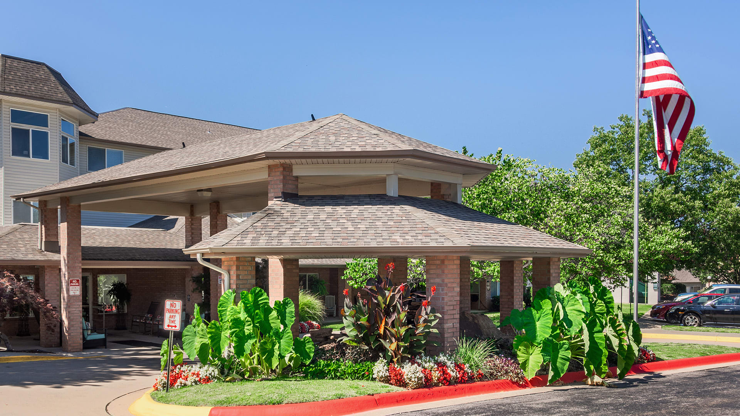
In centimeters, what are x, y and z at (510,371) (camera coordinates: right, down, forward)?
(280, 325, 1270)

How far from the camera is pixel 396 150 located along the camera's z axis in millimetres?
14438

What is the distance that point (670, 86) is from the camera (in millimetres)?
20344

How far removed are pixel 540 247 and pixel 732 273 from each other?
37.4 meters

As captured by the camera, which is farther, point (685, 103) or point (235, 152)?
point (685, 103)

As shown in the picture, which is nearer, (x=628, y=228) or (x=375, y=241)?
(x=375, y=241)

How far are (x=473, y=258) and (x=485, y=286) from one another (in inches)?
942

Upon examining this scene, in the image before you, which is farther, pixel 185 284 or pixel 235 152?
pixel 185 284

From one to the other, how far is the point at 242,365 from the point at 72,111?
18.1m

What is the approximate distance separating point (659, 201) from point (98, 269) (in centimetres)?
3235

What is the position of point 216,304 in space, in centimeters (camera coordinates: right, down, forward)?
(-542, 339, 2253)

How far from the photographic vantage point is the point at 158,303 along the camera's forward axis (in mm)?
27344

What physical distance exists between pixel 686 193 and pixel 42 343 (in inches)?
1483

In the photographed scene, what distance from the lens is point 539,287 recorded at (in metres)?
16.4

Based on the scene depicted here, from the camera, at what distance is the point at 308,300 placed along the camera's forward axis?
25.4 metres

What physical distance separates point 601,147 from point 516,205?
23.7 meters

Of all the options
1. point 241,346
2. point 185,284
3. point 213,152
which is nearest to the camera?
point 241,346

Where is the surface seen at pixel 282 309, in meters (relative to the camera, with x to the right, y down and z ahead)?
(-1.66, 1.94, 12.18)

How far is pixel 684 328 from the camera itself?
25.7 metres

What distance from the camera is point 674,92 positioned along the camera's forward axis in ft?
66.3

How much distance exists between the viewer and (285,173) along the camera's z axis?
49.9ft

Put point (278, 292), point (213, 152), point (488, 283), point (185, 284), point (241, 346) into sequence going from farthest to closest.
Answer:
point (488, 283), point (185, 284), point (213, 152), point (278, 292), point (241, 346)

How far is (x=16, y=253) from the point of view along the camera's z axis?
67.4ft
